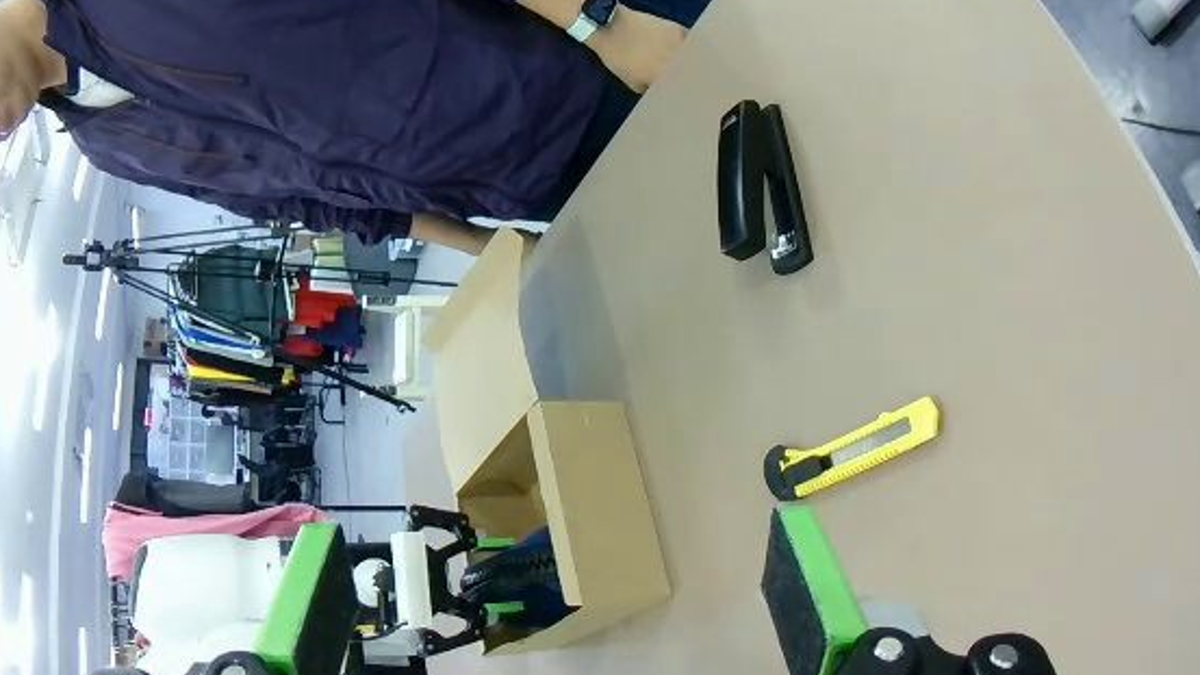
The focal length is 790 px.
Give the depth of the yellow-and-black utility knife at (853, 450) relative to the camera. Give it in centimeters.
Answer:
44.4 cm.
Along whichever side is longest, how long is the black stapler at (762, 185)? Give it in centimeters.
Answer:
It comes to about 11.5 cm.
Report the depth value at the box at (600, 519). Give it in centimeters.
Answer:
Close to 62.4 cm.
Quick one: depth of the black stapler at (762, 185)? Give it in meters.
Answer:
Roughly 0.506 m from the viewpoint.
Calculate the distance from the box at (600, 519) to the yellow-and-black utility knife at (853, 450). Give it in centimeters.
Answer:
~24.5 cm
